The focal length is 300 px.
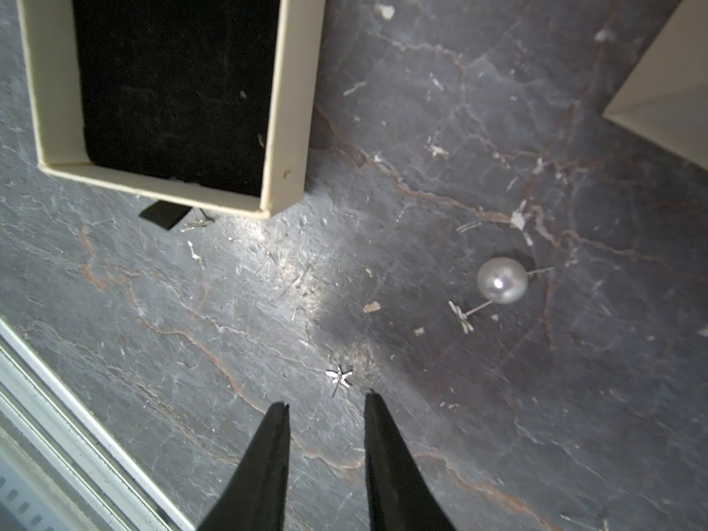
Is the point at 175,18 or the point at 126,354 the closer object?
the point at 175,18

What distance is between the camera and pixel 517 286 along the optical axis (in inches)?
3.80

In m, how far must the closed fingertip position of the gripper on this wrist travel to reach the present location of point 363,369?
0.031

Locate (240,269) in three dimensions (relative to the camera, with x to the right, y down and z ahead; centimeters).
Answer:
(-4.6, 0.1, 11.6)

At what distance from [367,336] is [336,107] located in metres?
0.077

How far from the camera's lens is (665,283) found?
102 millimetres

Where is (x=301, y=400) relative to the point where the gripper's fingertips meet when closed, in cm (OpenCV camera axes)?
(-1.3, 0.7, 3.4)

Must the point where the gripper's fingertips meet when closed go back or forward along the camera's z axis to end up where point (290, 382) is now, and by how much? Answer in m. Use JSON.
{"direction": "forward", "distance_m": 0.032}

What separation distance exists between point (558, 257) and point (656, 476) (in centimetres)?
8.4

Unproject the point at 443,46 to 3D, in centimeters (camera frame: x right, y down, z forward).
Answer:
(2.6, -6.0, 8.9)

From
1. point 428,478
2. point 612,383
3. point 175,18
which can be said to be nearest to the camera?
point 175,18

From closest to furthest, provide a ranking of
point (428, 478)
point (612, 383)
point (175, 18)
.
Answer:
point (175, 18)
point (612, 383)
point (428, 478)

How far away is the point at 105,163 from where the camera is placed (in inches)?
3.52

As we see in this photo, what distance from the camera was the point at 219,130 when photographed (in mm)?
86

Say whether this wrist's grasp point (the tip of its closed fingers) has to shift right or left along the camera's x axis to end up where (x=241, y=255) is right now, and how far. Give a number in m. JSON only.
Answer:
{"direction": "left", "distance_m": 0.035}

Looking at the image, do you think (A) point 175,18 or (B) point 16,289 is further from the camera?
(B) point 16,289

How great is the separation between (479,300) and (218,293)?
0.331ft

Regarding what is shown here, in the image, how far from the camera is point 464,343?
11.4cm

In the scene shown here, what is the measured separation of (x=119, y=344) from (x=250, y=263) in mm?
84

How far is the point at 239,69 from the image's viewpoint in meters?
0.081

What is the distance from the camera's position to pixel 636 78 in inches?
3.39

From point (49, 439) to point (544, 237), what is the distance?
27.3 cm

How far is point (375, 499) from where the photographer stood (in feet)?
0.285

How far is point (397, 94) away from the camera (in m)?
0.094

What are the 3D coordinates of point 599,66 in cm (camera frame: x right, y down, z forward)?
(6.6, -5.1, 8.8)

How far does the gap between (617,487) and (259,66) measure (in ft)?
0.598
